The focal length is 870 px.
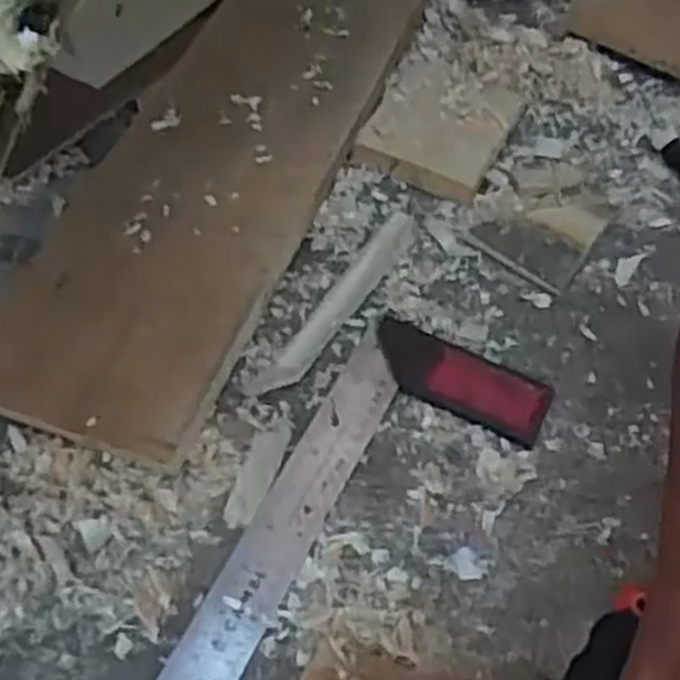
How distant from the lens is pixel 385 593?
49.1 cm

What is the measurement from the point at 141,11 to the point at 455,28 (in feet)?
0.858

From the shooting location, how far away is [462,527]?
0.513 m

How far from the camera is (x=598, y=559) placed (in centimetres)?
50.2

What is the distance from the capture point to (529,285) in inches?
23.52

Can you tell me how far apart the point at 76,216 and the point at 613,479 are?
39.2 cm

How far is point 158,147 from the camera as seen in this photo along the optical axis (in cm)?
61.8

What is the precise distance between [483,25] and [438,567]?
472mm

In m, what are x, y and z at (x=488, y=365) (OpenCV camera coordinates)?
(0.097, 0.016, 0.559)

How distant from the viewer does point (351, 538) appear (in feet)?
1.669

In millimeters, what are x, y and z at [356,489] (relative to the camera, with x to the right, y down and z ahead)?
(11, 88, 526)

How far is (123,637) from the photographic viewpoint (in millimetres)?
487

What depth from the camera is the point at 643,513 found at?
51.4 centimetres

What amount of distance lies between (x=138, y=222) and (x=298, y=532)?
23.1 cm

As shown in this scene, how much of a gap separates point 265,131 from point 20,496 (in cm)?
28.8

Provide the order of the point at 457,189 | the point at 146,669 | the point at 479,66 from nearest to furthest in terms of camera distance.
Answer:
the point at 146,669
the point at 457,189
the point at 479,66

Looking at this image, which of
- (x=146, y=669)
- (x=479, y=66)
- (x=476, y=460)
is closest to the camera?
(x=146, y=669)

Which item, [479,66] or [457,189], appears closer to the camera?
[457,189]

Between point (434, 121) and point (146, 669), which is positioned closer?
point (146, 669)

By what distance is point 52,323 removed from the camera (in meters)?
0.564

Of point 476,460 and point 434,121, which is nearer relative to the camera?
point 476,460

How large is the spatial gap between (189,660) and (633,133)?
1.638 ft

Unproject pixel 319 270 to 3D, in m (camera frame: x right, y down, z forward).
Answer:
(-0.013, -0.049, 0.605)
